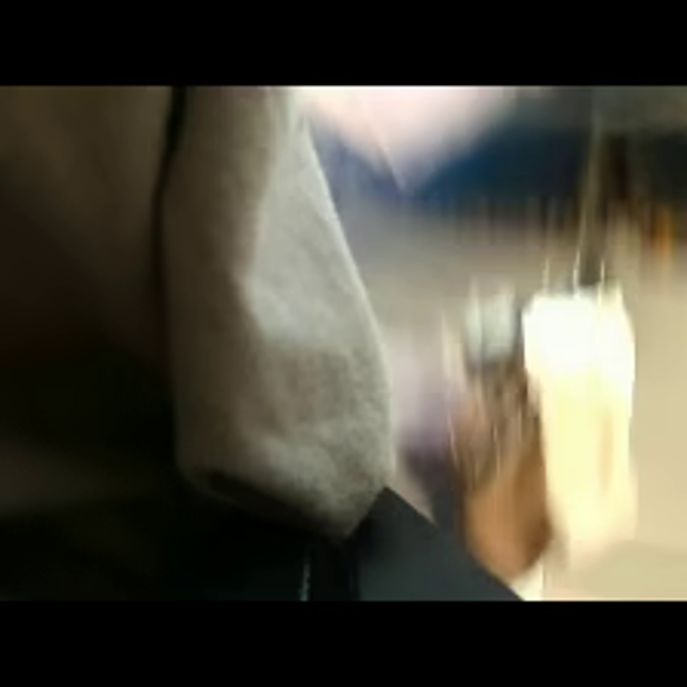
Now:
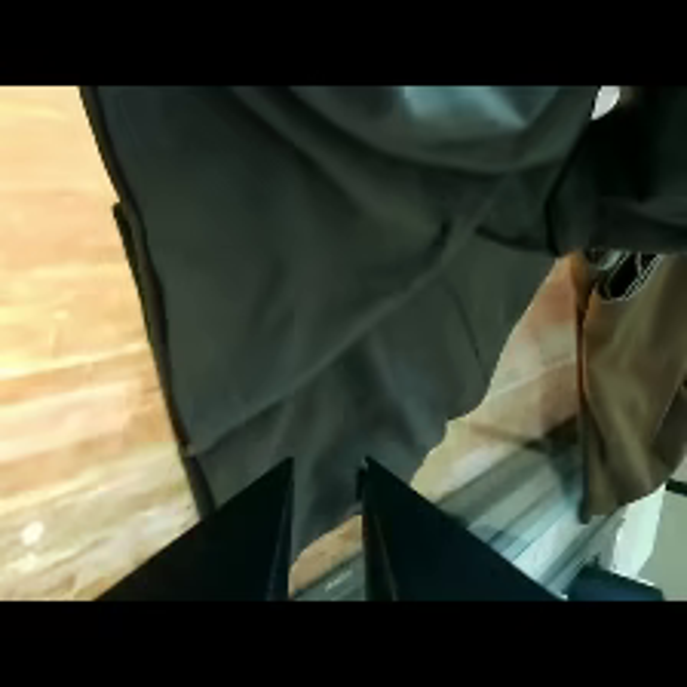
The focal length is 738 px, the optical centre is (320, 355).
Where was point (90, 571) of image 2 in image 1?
out of view
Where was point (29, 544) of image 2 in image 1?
out of view
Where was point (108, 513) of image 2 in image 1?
out of view
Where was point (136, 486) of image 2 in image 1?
out of view
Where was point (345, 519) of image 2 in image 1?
out of view
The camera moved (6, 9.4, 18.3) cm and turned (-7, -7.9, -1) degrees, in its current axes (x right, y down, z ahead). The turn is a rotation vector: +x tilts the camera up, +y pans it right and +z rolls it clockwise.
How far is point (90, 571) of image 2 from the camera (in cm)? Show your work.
Same point in image 1: out of view, so can't triangulate
Estimated depth ≈ 20.8 cm
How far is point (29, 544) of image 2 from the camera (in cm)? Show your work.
Same point in image 1: out of view, so can't triangulate
Estimated depth ≈ 19.1 cm
